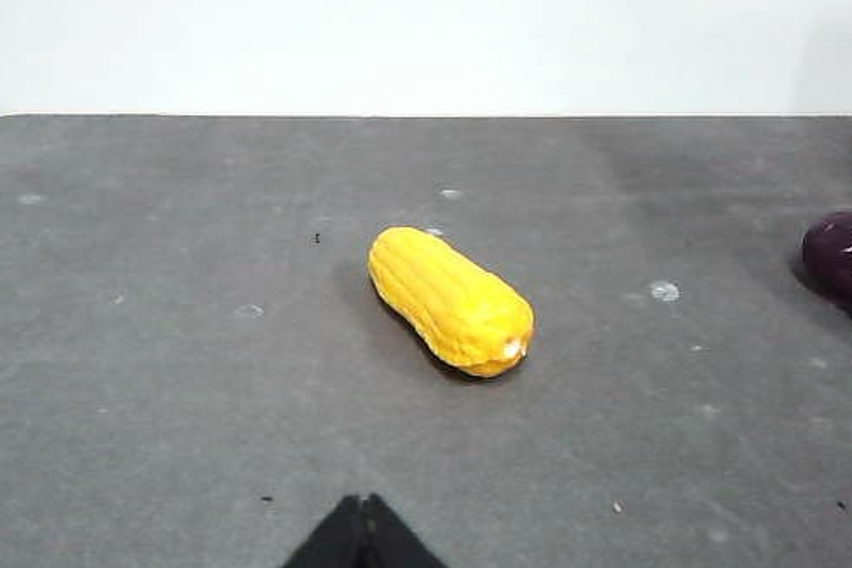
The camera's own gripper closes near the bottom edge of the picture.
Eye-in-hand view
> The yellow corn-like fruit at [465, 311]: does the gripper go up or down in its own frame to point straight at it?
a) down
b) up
a
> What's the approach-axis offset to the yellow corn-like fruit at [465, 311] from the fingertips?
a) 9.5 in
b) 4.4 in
a
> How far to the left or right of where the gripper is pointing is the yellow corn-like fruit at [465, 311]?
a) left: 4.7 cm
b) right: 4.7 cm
b
